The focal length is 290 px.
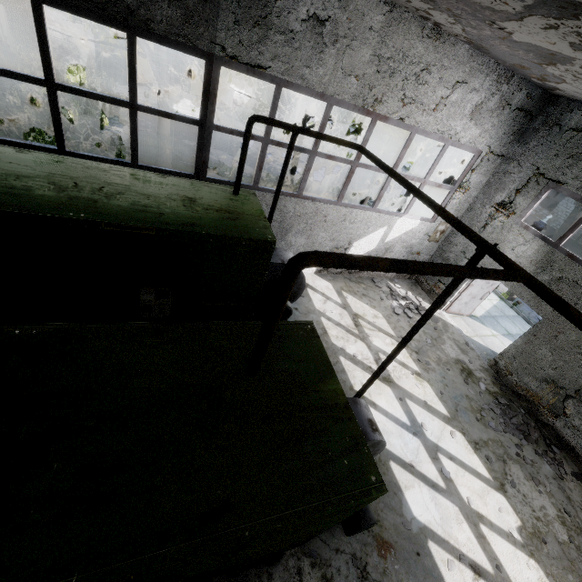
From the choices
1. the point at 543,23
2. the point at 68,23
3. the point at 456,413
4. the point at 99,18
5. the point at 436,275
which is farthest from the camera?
the point at 68,23

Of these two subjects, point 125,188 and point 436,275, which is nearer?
point 436,275

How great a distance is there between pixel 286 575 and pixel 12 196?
6.57 meters

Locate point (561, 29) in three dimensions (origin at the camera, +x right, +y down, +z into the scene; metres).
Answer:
(3.65, -3.52, 3.92)

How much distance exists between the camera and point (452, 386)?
8.21 metres

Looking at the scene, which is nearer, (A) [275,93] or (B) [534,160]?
(A) [275,93]

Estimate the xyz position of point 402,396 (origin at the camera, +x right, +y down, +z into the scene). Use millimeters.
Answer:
(2834, 2672, 7402)

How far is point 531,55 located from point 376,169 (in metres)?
3.63

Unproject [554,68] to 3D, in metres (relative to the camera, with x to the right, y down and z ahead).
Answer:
(5.24, -4.42, 5.79)

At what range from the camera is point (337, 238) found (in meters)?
9.57

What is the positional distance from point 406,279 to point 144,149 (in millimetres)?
13621

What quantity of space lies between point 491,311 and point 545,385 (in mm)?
5125

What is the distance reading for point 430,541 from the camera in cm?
512

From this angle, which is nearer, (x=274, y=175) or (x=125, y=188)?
(x=125, y=188)

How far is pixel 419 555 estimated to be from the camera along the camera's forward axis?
4922mm

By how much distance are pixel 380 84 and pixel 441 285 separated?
7.33 m

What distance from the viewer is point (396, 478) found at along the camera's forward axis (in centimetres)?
577

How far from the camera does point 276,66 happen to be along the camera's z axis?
5.94 meters

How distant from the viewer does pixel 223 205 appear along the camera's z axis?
5.64 m

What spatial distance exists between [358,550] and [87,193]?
7152 millimetres

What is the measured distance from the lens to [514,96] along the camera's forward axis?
7.90m

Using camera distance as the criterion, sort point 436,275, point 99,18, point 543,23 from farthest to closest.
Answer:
1. point 99,18
2. point 543,23
3. point 436,275

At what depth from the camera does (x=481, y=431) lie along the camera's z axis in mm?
7332
